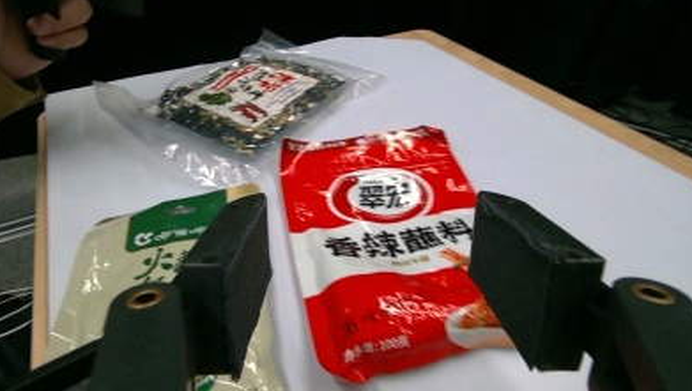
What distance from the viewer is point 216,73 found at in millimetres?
451

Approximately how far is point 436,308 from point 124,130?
348 mm

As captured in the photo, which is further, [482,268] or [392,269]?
[392,269]

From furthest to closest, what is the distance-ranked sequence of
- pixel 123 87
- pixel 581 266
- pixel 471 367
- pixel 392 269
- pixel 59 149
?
1. pixel 123 87
2. pixel 59 149
3. pixel 392 269
4. pixel 471 367
5. pixel 581 266

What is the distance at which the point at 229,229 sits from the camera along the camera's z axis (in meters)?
0.081

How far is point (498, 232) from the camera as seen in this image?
0.289 feet

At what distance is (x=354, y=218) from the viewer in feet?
0.970

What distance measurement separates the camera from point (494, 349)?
0.229 m

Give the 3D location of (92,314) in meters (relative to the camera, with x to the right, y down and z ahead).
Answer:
(-0.159, 0.074, 0.237)

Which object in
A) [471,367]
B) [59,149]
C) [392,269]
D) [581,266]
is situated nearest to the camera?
[581,266]

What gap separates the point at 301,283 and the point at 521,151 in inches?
10.19

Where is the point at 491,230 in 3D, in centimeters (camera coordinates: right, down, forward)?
(3.4, 0.8, 9.1)

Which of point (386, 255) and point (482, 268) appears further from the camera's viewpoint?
point (386, 255)

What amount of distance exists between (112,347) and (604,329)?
7.9cm

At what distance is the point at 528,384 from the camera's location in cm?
21.4

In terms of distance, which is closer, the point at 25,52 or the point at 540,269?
the point at 540,269

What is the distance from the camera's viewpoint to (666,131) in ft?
5.450

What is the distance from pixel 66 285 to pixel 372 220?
215 millimetres

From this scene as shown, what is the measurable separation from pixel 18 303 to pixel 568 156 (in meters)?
0.534

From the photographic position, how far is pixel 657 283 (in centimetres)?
6.7

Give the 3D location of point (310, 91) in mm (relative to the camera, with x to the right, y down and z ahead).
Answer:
(-40, -118, 433)

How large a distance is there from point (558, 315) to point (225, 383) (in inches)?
7.50

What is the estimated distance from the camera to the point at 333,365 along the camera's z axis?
0.654ft
